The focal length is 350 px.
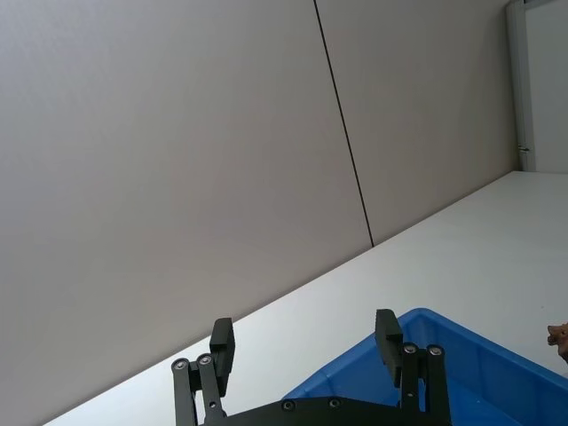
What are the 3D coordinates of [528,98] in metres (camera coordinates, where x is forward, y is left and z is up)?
(0.698, -0.490, 0.219)

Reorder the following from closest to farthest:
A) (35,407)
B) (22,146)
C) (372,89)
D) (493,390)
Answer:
(493,390), (22,146), (35,407), (372,89)

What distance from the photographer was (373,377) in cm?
32.2

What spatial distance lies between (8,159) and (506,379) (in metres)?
0.542

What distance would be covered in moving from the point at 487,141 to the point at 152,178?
2.223 feet

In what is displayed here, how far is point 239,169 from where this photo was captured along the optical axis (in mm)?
518

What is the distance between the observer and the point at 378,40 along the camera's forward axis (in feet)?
1.932

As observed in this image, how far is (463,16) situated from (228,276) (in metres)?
0.642

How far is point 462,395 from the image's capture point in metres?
0.320

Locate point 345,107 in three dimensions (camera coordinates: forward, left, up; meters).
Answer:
(0.584, -0.100, 0.167)

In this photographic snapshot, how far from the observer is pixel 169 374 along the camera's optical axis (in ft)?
1.515

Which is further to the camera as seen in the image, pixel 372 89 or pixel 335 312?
pixel 372 89

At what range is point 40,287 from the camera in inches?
16.46

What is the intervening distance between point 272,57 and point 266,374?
0.435 meters

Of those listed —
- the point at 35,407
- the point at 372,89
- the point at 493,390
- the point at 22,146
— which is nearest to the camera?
the point at 493,390

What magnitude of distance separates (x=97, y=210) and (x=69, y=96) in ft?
0.462

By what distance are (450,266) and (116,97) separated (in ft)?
1.710

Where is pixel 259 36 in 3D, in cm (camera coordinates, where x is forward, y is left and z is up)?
(50.5, 3.8, 24.8)

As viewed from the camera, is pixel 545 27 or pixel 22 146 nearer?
pixel 22 146

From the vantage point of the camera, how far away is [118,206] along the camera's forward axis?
449mm

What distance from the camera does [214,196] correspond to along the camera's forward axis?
0.506 metres

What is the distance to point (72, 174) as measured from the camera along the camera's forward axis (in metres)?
0.424

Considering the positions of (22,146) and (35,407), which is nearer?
(22,146)
